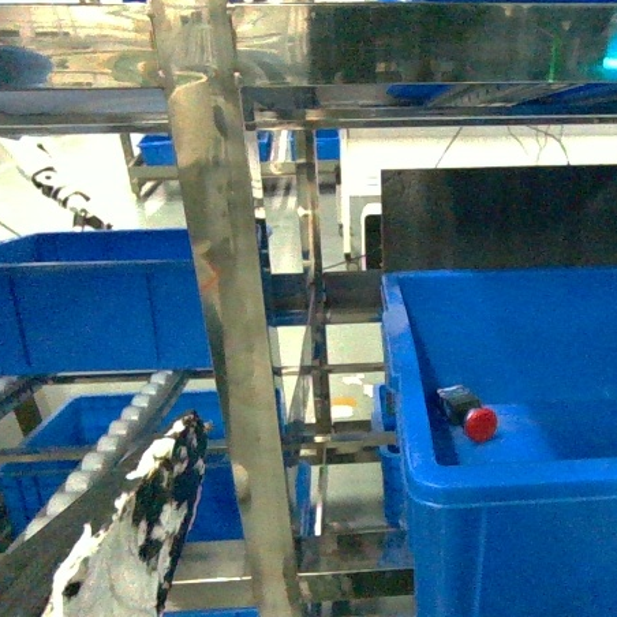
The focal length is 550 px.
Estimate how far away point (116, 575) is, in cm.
7.2
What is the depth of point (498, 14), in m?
0.249
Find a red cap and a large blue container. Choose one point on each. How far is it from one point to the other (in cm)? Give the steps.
Red cap: at (479, 425), depth ≈ 56.9 cm
Large blue container: at (553, 520), depth ≈ 28.8 cm
Offset in the image plane ≈ 1.6 cm
Depth offset = 56.9 - 28.8 = 28.1 cm
Total distance = √(offset in the image plane² + depth offset²) = √(1.6² + 28.1²) = 28.1 cm
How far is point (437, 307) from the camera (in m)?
0.605
